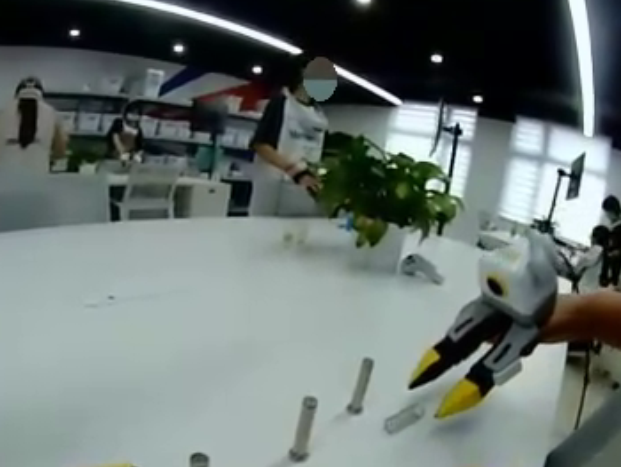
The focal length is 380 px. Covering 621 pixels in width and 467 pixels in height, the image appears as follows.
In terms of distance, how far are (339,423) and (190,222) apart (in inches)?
40.12

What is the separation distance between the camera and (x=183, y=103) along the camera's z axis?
16.851 ft

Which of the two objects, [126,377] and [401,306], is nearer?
[126,377]

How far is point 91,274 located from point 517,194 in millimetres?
5167

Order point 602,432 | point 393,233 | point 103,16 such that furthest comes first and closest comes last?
point 103,16, point 393,233, point 602,432

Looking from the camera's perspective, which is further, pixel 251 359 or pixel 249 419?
pixel 251 359

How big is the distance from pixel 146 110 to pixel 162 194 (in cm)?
262.9

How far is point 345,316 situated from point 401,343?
109 millimetres

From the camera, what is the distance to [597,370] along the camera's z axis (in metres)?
2.252

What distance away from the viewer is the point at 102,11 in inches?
151.36

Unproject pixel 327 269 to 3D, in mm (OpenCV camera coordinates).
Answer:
(40, 84, 882)

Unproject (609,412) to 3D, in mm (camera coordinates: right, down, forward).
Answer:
(295, 156, 245)

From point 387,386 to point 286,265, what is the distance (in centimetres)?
48.6

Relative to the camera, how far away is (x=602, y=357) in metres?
2.538

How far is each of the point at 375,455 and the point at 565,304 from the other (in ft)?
0.830

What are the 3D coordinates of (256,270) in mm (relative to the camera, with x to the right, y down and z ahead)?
(-113, 77, 774)

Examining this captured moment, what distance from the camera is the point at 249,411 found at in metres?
0.313

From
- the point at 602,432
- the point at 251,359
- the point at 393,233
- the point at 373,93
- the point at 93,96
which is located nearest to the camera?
the point at 602,432

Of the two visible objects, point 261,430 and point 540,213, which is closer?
point 261,430

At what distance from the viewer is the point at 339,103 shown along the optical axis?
644.1 centimetres

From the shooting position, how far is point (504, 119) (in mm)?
4731

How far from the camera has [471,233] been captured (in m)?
4.500

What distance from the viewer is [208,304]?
55.3cm
